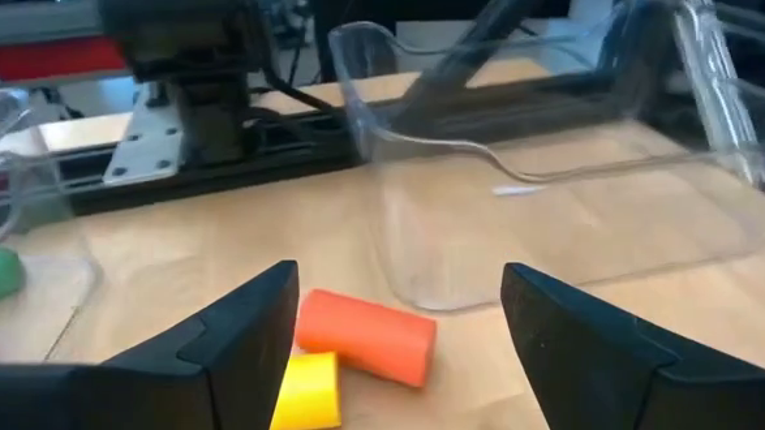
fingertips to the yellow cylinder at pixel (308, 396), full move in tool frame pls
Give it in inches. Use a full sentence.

The displacement from the fingertips to the yellow cylinder at pixel (308, 396) in the end-effector frame is 1.3 inches to the left, 2.7 inches down and 1.3 inches forward.

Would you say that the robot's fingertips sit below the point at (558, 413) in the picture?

No.

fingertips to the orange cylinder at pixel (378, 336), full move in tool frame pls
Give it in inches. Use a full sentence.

The displacement from the fingertips to the orange cylinder at pixel (378, 336) in the end-effector frame is 0.2 inches to the left, 2.3 inches down and 2.2 inches forward.

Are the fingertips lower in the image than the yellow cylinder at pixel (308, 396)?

No.

